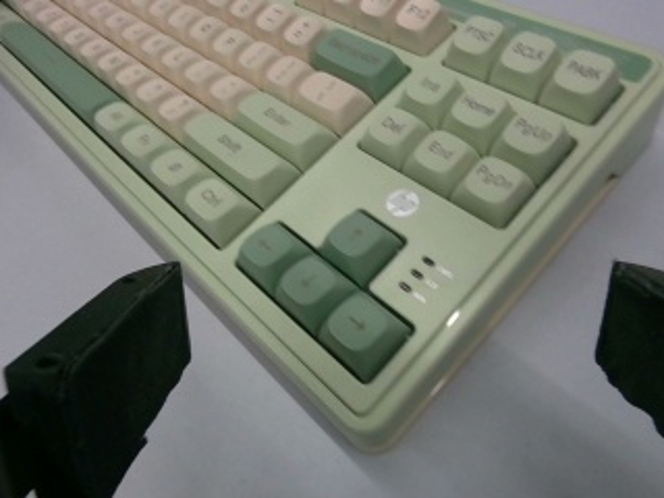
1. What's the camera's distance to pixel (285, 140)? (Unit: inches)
6.1 inches.
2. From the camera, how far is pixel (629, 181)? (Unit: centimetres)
15.3 centimetres.
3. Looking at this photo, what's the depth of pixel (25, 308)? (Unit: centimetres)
17.7 centimetres.
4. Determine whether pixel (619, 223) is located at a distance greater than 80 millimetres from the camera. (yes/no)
Yes.
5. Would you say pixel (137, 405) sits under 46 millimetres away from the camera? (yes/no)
No.
